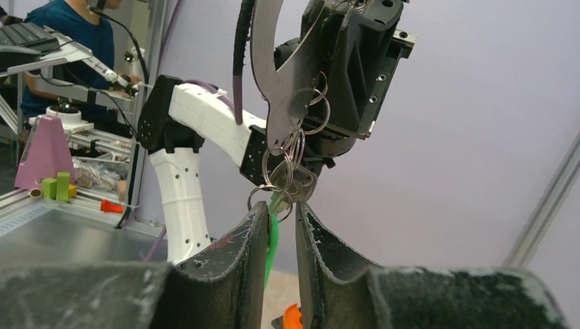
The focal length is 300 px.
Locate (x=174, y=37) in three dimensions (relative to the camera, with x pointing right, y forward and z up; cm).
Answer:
(-26.3, 66.5, 29.2)

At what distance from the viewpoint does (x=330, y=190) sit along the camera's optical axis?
752 mm

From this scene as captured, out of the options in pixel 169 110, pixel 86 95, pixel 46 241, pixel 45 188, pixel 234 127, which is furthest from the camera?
pixel 45 188

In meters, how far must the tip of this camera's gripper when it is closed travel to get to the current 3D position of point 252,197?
0.628

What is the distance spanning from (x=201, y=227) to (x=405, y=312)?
472 millimetres

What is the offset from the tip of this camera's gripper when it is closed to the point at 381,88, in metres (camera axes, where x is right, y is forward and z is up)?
(0.071, 0.065, 0.077)

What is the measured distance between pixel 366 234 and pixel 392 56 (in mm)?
633

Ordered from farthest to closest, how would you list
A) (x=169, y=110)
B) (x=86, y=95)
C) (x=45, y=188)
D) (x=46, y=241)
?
(x=45, y=188), (x=86, y=95), (x=46, y=241), (x=169, y=110)

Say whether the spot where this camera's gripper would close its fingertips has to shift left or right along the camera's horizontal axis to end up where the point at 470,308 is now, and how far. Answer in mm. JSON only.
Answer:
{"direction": "right", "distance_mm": 23}

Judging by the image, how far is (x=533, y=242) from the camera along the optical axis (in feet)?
2.455

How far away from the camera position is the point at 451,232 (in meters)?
0.774

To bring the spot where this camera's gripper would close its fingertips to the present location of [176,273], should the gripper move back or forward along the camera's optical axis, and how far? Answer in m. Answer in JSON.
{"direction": "back", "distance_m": 0.115}

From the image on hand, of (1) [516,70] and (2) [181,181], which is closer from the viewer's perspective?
(2) [181,181]

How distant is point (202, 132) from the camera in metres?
0.400

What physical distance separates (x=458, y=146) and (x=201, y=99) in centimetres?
61.4

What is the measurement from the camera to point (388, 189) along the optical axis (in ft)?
2.449

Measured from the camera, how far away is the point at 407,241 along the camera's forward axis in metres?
0.785

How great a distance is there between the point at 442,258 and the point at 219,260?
2.850 feet

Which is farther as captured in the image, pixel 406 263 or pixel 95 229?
pixel 406 263

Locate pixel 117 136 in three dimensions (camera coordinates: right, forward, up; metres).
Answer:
(-0.741, 1.258, 0.130)

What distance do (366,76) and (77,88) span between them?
2.340 feet

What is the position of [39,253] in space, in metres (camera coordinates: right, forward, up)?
(-0.506, 0.589, -0.176)

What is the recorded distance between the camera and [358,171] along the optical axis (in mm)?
736

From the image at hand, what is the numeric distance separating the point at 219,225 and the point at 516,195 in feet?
2.519

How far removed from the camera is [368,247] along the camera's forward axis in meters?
0.794

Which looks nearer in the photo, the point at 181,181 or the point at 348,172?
the point at 181,181

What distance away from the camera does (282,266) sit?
812 mm
